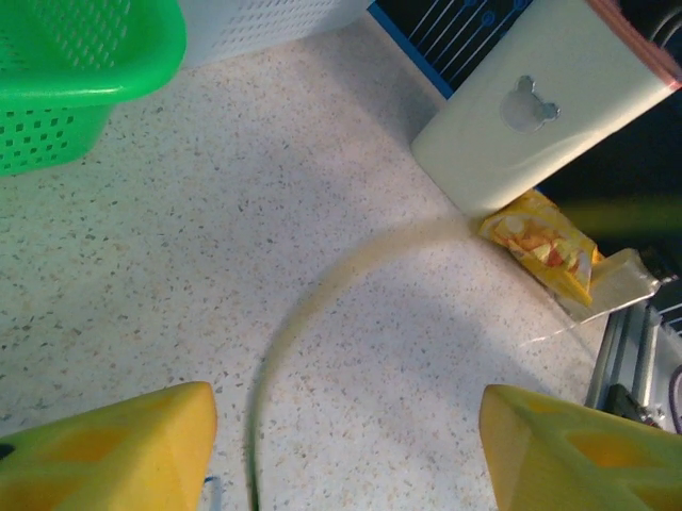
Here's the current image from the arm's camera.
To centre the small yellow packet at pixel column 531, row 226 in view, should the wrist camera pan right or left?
right
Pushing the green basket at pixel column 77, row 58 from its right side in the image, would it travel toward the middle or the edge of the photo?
the edge
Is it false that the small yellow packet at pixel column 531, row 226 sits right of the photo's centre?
no
